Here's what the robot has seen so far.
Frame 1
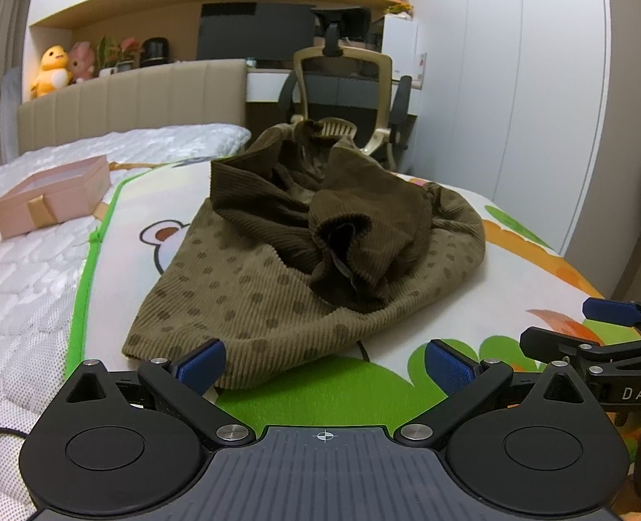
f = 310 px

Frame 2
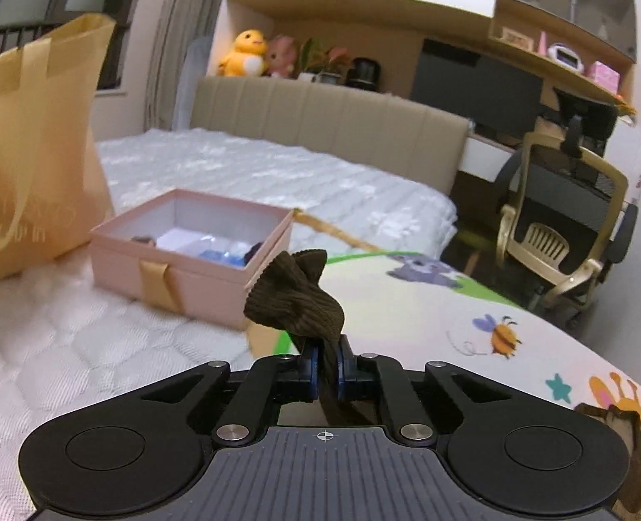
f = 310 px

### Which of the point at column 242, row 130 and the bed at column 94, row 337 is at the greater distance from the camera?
That would be the point at column 242, row 130.

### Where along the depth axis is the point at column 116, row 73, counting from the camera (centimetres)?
Around 162.7 cm.

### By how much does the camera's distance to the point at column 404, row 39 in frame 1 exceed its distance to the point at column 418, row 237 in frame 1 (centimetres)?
My estimate is 106.6 cm.

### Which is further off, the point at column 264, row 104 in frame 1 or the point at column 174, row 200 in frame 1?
It's the point at column 264, row 104 in frame 1.

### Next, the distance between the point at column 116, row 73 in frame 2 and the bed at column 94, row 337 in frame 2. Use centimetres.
About 236.3 cm.

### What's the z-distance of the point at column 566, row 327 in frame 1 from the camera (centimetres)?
Looks like 25.9 cm.

